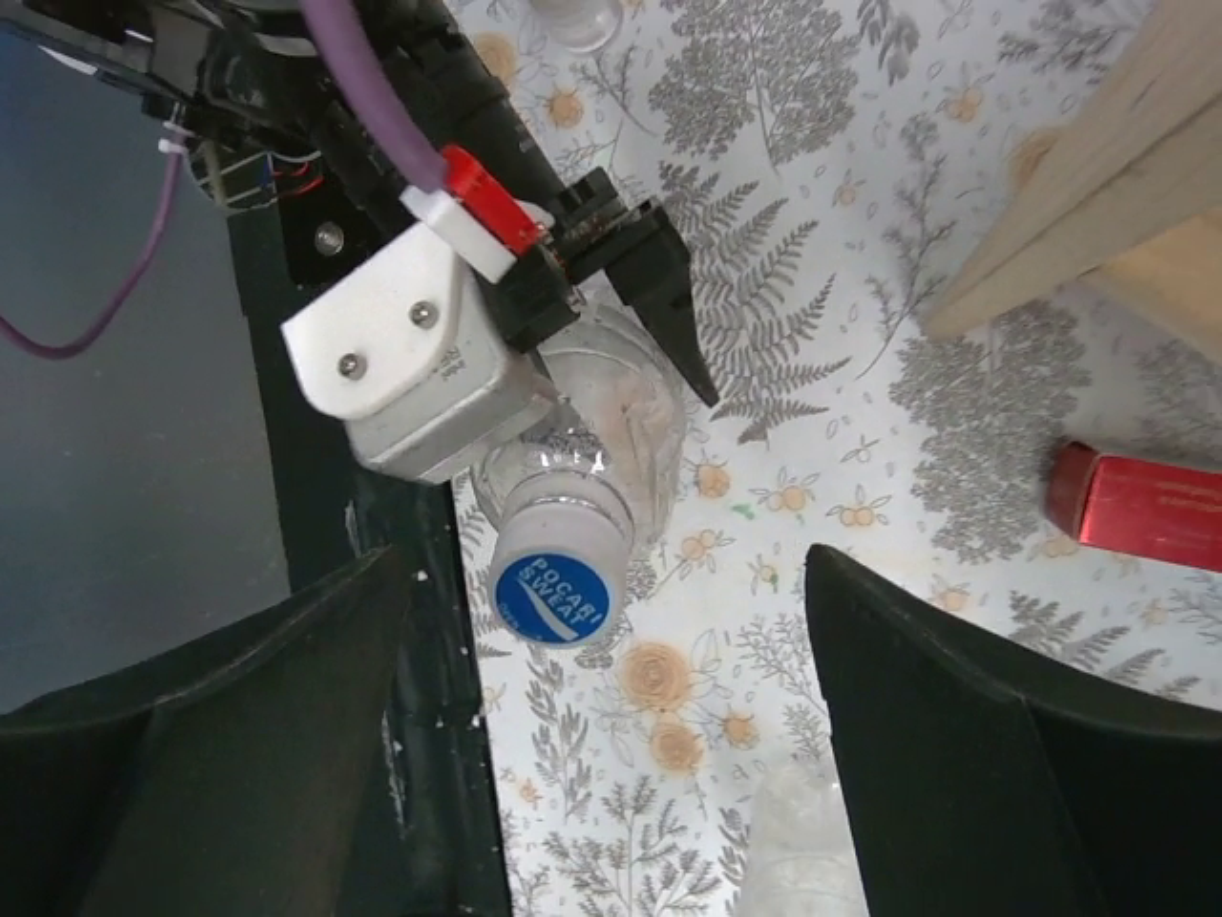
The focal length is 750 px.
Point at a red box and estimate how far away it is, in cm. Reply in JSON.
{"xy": [1138, 507], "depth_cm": 31.2}
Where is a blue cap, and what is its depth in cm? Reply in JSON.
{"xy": [550, 587], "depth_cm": 15.7}
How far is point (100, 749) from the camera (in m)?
0.060
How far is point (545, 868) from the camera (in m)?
0.452
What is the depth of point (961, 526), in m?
0.375
